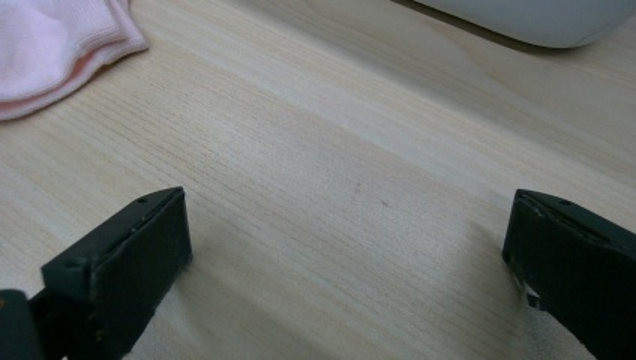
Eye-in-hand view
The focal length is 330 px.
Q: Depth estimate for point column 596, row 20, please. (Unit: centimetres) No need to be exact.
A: 11 centimetres
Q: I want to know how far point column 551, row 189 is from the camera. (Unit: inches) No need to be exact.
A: 4 inches
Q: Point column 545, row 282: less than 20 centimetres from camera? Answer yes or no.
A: Yes
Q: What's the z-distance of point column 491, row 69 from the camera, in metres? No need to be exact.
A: 0.13 metres
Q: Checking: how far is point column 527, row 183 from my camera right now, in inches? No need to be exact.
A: 4 inches
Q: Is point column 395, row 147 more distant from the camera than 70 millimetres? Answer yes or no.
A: Yes
